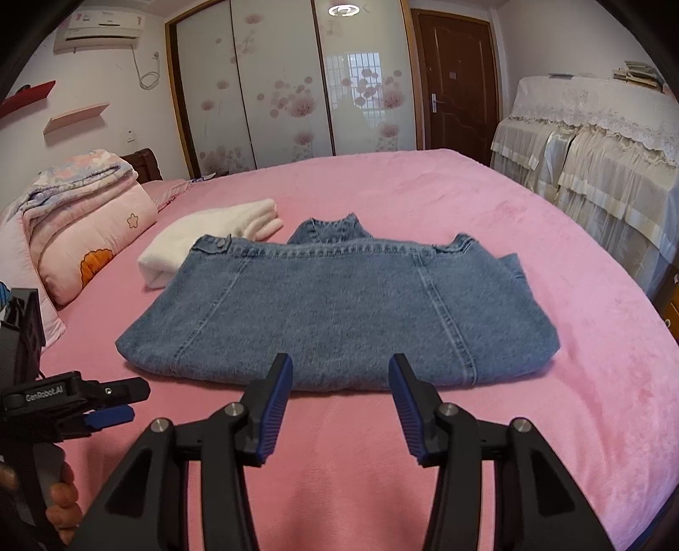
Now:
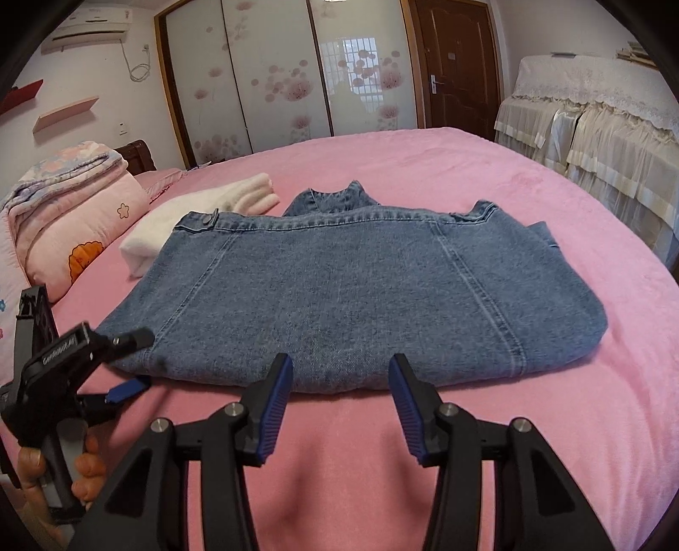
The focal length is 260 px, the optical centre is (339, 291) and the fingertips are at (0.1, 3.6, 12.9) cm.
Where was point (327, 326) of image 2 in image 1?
[323, 341]
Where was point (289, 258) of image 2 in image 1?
[293, 283]
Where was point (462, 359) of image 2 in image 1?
[423, 369]
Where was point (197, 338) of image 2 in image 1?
[219, 346]
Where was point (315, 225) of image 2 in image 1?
[315, 254]
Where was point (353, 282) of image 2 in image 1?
[345, 306]
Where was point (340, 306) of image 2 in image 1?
[333, 326]
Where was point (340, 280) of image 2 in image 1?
[334, 304]
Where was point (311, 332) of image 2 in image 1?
[311, 345]
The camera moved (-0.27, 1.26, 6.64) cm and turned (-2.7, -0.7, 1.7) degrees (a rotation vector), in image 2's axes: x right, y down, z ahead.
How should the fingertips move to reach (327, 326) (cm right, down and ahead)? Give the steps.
Match in image 1: (323, 341)
Lens distortion: small
Without the rotation = (323, 341) rotated by (2.7, 0.7, -1.7) degrees = (328, 329)
Shift in y = 329 − 326 = 3 px, too small to triangulate
Depth by eye ≈ 21.1 cm
Right of the camera = (x − centre x) × depth ÷ focal length = (327 − 339) × 21.1 ÷ 260 = -1.0 cm
Down from the camera = (y − centre y) × depth ÷ focal length = (326 − 291) × 21.1 ÷ 260 = 2.8 cm
Offset = (right, down, depth) − fingertips = (-1.0, 2.8, 21.1) − (0.1, 3.6, 12.9) = (-1.1, -0.8, 8.2) cm
Between the fingers? no
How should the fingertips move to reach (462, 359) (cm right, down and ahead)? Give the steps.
Match in image 1: (423, 369)
Lens distortion: too large to triangulate
Depth by eye ≈ 16.7 cm
Right of the camera ≈ 8.8 cm
Down from the camera ≈ 4.9 cm
Offset = (right, down, depth) − fingertips = (8.8, 4.9, 16.7) − (0.1, 3.6, 12.9) = (8.7, 1.3, 3.8) cm
Between the fingers? no
